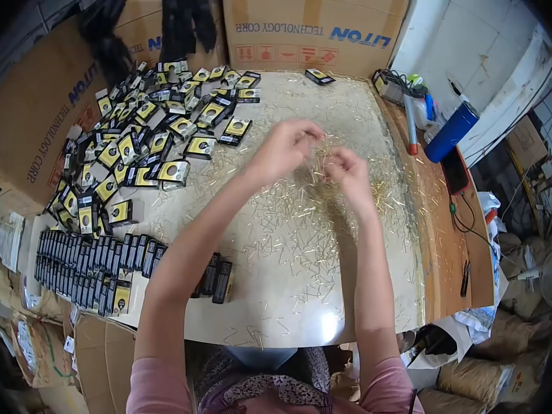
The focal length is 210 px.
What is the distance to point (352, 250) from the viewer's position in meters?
0.399

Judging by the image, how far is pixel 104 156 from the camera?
379 mm

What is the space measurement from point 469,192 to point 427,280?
0.932 feet

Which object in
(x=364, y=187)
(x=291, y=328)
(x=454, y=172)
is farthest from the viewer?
(x=454, y=172)

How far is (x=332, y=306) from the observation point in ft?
1.171

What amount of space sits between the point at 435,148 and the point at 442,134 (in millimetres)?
53

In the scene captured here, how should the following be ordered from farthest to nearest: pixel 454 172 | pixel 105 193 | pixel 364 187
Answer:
pixel 454 172 → pixel 105 193 → pixel 364 187

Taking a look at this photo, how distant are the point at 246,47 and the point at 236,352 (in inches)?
33.79

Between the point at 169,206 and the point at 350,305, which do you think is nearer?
the point at 350,305

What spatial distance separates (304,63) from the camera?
631 mm

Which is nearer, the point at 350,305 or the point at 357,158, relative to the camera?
the point at 357,158

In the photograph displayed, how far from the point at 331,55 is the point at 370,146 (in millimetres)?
382

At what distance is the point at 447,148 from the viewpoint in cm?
43.2

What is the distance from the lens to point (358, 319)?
11.96 inches

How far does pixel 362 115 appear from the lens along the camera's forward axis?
558 millimetres

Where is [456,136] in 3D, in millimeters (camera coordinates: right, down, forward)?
(489, -194, 390)

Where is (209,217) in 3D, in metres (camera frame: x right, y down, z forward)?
(-0.081, 0.013, 0.249)

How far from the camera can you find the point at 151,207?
0.427m

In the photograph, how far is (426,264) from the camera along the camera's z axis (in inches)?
15.04

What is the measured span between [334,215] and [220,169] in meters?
0.271

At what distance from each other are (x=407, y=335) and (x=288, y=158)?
644mm

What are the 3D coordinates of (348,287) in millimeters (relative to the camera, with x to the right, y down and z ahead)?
(140, 154, 370)
